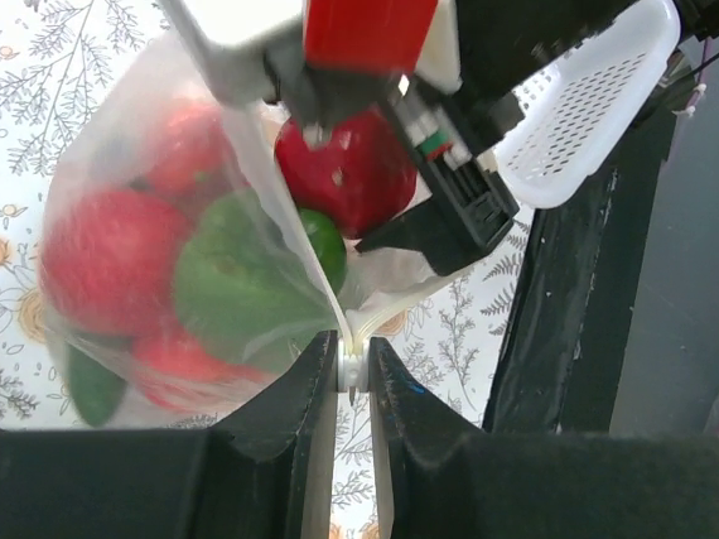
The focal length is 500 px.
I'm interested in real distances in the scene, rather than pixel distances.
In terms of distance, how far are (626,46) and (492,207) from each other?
0.406 metres

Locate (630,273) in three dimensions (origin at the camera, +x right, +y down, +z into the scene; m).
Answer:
(0.272, 0.004, 0.496)

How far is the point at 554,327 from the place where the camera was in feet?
1.489

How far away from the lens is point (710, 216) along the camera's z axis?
55.1 cm

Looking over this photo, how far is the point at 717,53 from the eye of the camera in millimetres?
609

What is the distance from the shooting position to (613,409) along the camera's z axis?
1.502 ft

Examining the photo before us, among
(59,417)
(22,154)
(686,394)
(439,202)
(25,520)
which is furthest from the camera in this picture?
(686,394)

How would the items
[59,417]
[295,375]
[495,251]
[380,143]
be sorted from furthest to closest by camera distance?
[495,251]
[59,417]
[380,143]
[295,375]

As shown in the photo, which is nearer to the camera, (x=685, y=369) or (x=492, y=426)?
(x=492, y=426)

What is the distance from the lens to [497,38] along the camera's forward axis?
0.473 feet

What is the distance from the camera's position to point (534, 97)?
1.644ft

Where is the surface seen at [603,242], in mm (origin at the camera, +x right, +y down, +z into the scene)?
(243, -26, 492)

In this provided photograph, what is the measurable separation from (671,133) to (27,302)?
64.2cm

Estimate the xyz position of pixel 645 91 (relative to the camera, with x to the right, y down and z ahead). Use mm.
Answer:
(233, -145, 406)

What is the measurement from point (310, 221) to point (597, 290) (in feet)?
1.170

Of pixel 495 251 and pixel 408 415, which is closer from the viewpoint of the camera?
pixel 408 415

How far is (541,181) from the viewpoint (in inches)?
14.71

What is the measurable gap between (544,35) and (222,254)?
0.515 feet

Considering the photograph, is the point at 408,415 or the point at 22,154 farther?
the point at 22,154

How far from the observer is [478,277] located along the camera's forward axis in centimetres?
43.8

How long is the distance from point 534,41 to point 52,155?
33.6cm

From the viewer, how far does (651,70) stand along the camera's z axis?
1.361ft

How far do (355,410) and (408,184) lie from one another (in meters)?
0.205
